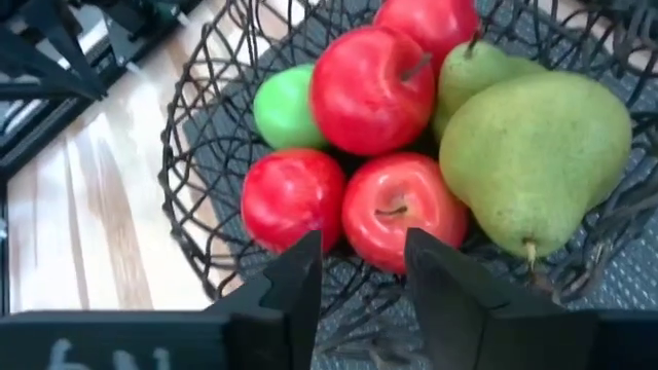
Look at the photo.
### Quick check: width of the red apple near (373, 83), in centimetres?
8.1 centimetres

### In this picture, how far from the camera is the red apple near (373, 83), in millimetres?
198 millimetres

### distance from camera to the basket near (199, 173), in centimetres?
38.9 centimetres

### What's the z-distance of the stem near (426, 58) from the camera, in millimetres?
209 millimetres

